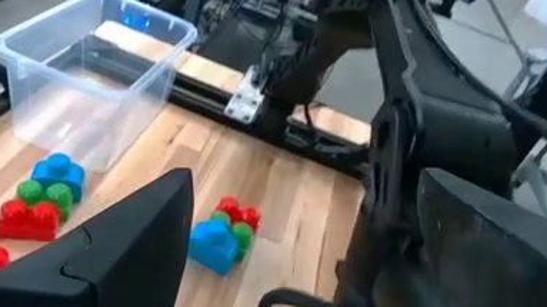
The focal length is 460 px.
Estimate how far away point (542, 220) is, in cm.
7.7
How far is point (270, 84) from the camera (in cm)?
77.5
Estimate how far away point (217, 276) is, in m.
0.562
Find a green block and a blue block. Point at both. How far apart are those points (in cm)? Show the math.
Green block: at (29, 193), depth ≈ 53.1 cm
Blue block: at (57, 170), depth ≈ 55.9 cm
Difference across the image ≈ 3.1 cm
Depth difference = 55.9 − 53.1 = 2.8 cm
Distance = √(difference across the image² + depth difference²) = √(3.1² + 2.8²) = 4.2 cm
